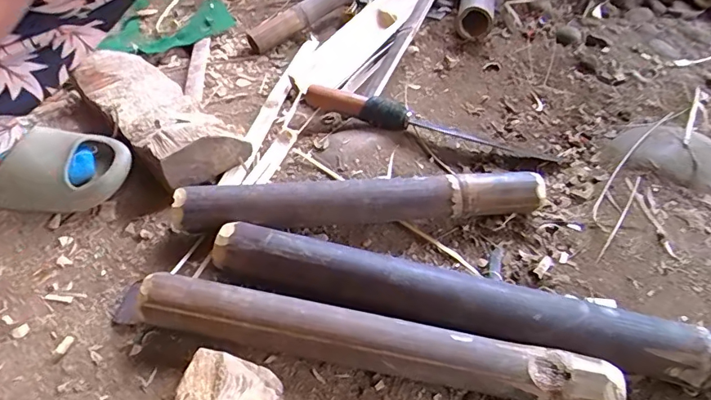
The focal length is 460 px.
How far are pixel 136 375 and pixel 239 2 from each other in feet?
2.42

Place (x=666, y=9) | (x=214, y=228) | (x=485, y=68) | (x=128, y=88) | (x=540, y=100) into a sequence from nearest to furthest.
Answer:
1. (x=214, y=228)
2. (x=128, y=88)
3. (x=540, y=100)
4. (x=485, y=68)
5. (x=666, y=9)

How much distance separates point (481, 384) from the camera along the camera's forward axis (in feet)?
1.15

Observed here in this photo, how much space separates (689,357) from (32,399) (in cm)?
50.9

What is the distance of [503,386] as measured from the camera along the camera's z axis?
1.129 feet

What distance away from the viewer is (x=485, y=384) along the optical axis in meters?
0.35

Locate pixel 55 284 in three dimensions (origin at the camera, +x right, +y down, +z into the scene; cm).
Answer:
(-28.7, 8.1, 44.0)

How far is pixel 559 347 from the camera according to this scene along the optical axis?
364 millimetres

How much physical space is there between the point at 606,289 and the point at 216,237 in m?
0.38

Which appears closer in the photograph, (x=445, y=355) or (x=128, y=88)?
(x=445, y=355)

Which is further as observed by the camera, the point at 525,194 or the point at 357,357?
the point at 525,194

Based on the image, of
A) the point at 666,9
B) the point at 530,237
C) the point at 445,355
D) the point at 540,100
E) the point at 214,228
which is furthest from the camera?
the point at 666,9

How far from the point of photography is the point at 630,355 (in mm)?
358

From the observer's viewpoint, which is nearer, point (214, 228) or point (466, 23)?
point (214, 228)

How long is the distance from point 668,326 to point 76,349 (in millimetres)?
488

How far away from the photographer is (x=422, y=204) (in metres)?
0.48

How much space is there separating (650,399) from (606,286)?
0.11 m

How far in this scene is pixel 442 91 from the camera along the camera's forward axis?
71.0 centimetres

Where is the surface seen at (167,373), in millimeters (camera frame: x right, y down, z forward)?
(-154, 143, 379)

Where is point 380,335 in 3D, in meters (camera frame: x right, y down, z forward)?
(0.020, 0.107, 0.363)

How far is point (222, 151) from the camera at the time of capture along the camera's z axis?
523 mm

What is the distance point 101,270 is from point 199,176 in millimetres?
136

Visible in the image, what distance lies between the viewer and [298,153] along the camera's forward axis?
0.56m
